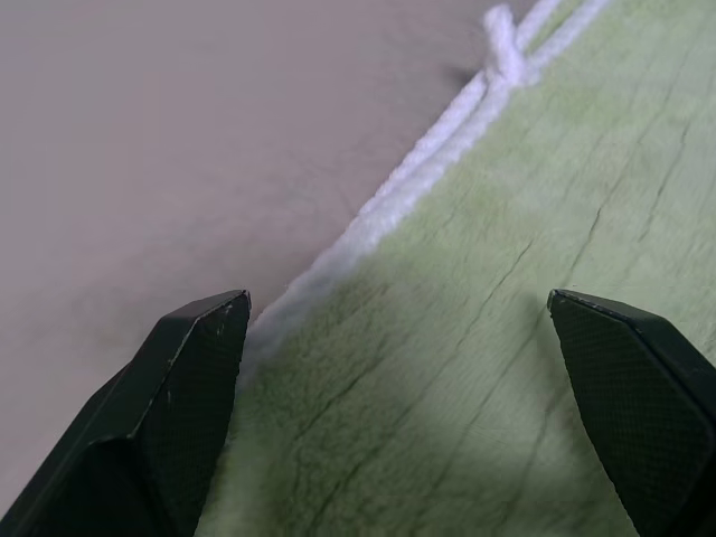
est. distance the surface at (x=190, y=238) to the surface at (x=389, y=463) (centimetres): 9.0
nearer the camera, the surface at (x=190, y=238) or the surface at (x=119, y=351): surface at (x=119, y=351)
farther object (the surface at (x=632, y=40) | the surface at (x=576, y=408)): surface at (x=632, y=40)
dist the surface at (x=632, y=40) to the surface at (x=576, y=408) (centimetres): 15.9
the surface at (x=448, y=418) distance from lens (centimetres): 9.1
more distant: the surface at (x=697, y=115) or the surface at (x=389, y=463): surface at (x=697, y=115)
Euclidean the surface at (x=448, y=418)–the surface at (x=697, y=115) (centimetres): 14.3
